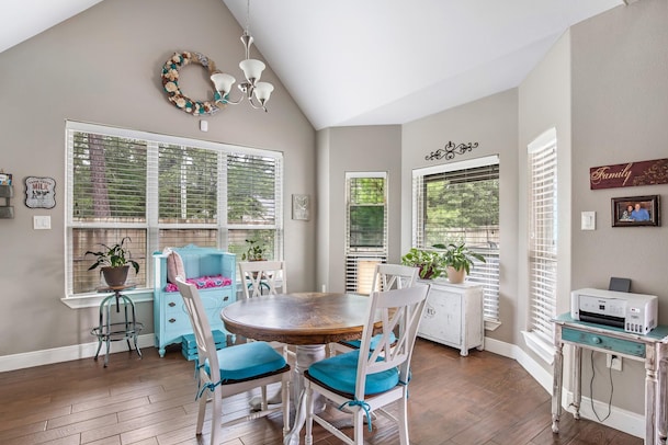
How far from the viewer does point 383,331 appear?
73.1 inches

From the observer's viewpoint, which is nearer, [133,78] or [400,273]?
[400,273]

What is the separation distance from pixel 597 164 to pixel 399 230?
8.58 ft

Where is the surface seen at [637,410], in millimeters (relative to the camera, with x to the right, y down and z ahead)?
(1958, 1213, 2302)

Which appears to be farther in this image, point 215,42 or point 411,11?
point 215,42

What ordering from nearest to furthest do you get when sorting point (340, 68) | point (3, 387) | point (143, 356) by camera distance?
point (3, 387) < point (143, 356) < point (340, 68)

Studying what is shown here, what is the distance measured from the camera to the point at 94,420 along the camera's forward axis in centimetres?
241

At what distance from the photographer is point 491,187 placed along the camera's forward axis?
3947 mm

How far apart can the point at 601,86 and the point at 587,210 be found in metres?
0.87

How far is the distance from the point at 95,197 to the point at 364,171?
319 cm

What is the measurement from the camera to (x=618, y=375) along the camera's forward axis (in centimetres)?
240

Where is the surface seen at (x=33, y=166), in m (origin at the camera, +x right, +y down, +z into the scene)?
(-2.81, -0.53, 3.35)

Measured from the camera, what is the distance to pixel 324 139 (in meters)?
5.19

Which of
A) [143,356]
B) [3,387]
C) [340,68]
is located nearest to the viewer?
[3,387]

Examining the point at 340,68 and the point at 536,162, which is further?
the point at 340,68

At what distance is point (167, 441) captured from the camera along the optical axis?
7.15ft

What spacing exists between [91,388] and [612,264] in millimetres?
4033

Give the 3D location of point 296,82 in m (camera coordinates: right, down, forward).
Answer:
(-0.50, -1.88, 4.85)

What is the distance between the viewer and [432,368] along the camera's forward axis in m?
3.35

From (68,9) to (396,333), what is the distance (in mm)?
4490

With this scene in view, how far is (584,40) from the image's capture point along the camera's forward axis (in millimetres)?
2584

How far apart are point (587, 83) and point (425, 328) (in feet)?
9.16

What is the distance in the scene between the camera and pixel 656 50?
7.42 feet
